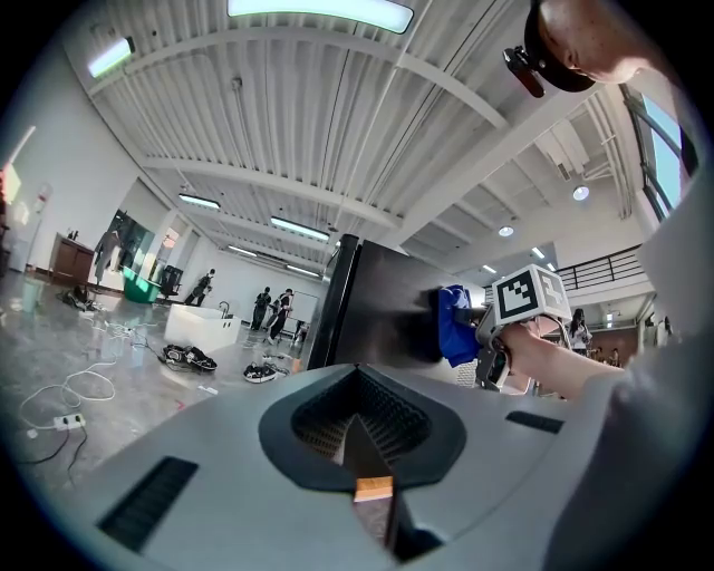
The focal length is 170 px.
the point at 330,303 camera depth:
0.3 m
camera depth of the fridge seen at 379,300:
0.3 m
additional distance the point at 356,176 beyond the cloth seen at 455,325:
1.8 m
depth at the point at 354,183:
2.2 m
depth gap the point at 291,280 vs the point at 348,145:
3.3 m
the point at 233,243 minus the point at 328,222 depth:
1.2 m
